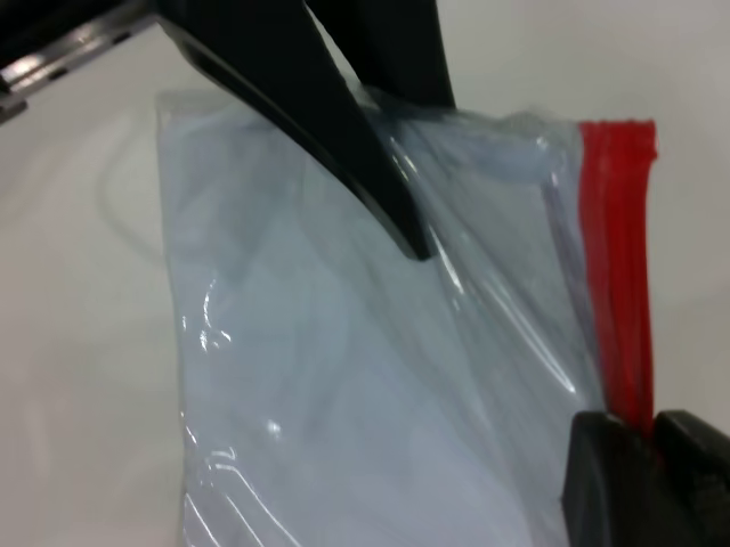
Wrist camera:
- Please report the distance between the lens and the spot at <47, 369>. (in inches) A rough figure will do.
- approximately 14 inches
- camera distance: the spot at <80, 352> less than the spot at <343, 468>?
- no
- The spot at <331, 495> from the spot at <47, 369>, distance (inches)? A rough figure will do.
- approximately 6 inches
- Give me the depth of the spot at <280, 367>. (in inches) A rough figure will do.
- approximately 12 inches
- Verify: the spot at <35, 407> has smaller depth from the camera than the spot at <331, 495>.
- no
